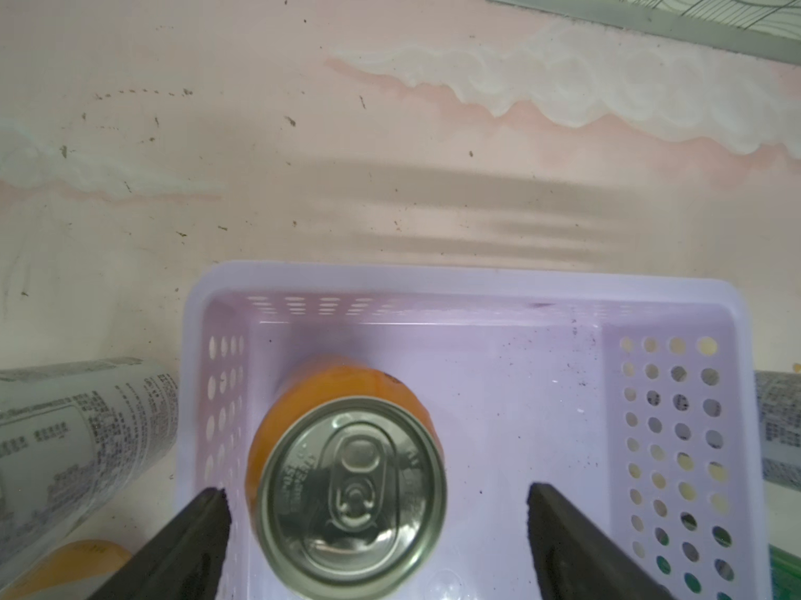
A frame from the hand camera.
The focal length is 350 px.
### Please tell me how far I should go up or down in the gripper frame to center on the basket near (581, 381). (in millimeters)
Down: 65 mm

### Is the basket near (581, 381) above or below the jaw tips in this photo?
Above

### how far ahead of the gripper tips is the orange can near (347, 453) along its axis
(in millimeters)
Around 11 mm

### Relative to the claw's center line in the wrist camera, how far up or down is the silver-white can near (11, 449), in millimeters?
Up: 21 mm

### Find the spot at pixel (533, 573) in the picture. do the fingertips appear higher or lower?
Higher

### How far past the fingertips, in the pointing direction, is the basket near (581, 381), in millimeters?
Around 133 mm

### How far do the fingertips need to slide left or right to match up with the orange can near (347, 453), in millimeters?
Left: 9 mm

